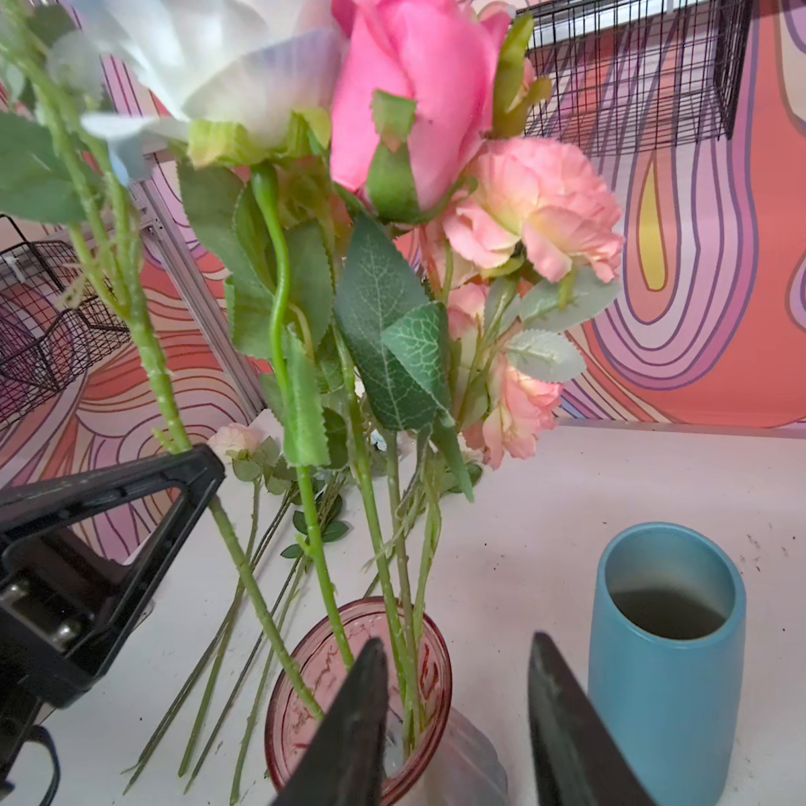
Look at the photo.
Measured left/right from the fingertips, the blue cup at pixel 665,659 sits 0.103 m to the right.
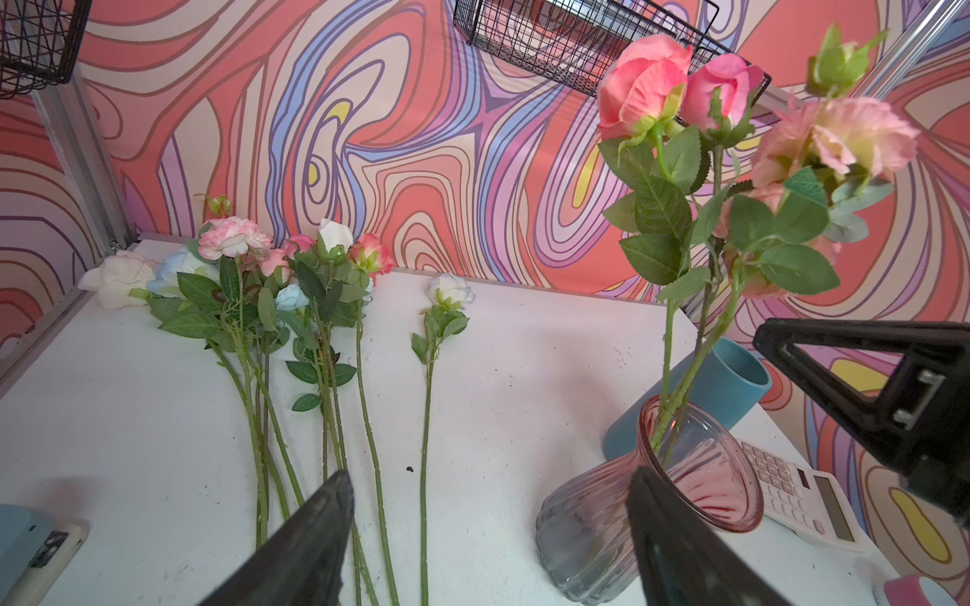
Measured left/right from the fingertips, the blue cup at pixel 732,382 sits 0.259 m to the right.
